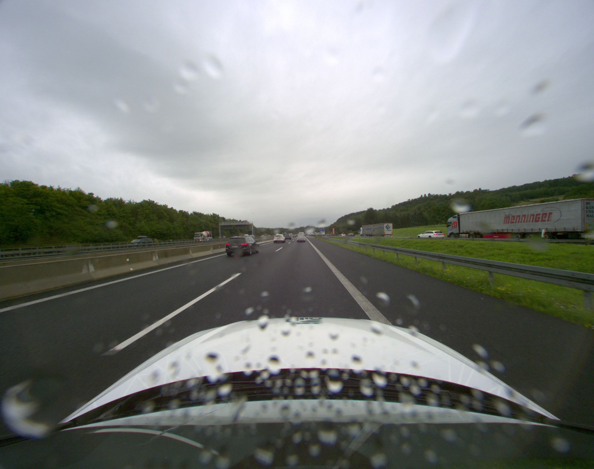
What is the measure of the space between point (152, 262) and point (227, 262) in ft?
11.6

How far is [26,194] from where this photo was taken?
127 feet

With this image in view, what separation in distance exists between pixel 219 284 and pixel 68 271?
16.4 ft

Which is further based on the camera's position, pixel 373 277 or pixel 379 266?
pixel 379 266

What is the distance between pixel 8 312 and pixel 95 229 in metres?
57.9

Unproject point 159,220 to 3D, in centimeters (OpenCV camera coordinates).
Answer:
(-4663, -407, 7328)

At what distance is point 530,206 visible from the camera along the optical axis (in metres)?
24.3

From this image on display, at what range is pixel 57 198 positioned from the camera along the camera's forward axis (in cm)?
4579

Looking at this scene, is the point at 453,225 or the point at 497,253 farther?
the point at 453,225

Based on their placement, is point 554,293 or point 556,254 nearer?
point 554,293

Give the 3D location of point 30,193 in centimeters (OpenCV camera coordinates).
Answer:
(-4762, -684, 3905)

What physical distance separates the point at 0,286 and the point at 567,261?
1661cm

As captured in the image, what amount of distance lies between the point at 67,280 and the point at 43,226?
51317 millimetres

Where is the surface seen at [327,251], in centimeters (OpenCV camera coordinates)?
(240, 158, 1994)

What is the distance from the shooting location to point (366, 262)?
12127 mm

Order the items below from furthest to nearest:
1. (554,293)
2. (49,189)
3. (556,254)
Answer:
(49,189), (556,254), (554,293)

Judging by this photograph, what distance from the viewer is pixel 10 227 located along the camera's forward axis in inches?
1325

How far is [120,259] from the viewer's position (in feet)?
30.1

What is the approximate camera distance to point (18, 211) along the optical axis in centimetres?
3521

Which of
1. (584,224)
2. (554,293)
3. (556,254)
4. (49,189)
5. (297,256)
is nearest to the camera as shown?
(554,293)

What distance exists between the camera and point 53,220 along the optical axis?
41894 mm

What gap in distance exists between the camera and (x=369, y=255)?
50.3 feet

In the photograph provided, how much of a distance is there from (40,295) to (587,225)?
35444 millimetres
